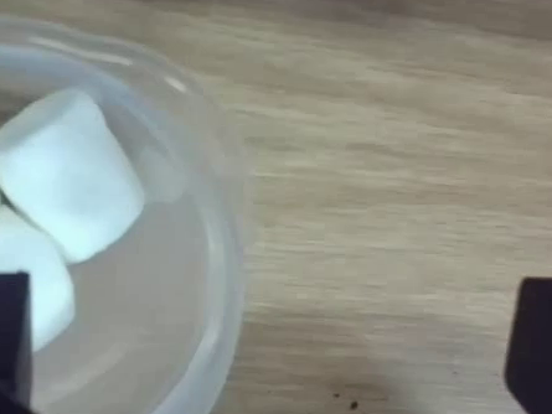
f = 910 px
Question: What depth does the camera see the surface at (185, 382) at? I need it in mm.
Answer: 226mm

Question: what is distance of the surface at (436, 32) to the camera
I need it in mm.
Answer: 225mm

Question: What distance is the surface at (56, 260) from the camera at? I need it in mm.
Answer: 180mm

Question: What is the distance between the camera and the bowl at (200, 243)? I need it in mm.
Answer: 216mm

